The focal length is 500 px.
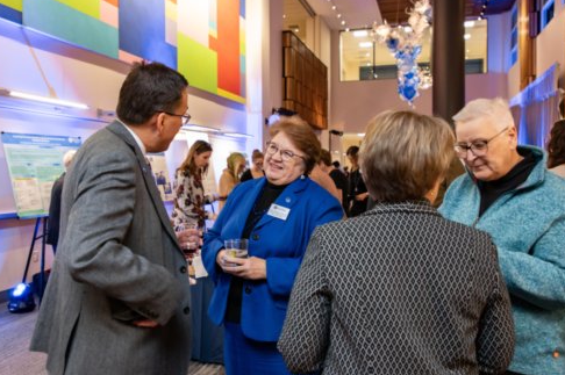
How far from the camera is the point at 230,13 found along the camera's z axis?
1019 centimetres

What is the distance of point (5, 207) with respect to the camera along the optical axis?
5.12 meters

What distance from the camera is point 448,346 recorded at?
1060mm

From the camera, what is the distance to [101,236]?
49.4 inches

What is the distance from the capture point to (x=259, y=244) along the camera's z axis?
74.7 inches

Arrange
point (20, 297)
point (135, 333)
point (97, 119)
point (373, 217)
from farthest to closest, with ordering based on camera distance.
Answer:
point (97, 119) > point (20, 297) > point (135, 333) > point (373, 217)

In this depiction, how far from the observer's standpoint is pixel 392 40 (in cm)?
1039

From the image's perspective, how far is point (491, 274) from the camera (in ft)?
3.59

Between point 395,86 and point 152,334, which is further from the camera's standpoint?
point 395,86

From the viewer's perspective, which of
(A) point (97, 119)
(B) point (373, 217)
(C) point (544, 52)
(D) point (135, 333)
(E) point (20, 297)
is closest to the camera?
(B) point (373, 217)

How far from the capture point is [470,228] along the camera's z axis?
111 cm

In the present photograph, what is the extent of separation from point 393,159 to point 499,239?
495 millimetres

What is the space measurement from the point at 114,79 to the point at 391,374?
6.50m

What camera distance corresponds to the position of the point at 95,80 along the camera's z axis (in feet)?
20.9

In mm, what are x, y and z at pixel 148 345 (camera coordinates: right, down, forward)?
(-382, 450, 1435)

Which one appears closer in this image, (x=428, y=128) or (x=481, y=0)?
(x=428, y=128)

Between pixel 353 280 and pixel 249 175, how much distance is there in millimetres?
4797

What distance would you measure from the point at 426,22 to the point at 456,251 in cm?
1033

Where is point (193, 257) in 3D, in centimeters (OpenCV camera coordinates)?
(-43, 33, 241)

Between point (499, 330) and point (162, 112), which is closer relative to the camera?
point (499, 330)

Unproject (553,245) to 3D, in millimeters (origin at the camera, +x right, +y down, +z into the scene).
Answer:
(708, 151, 1321)

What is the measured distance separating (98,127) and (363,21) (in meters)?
13.5

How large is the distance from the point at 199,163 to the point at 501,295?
4281mm
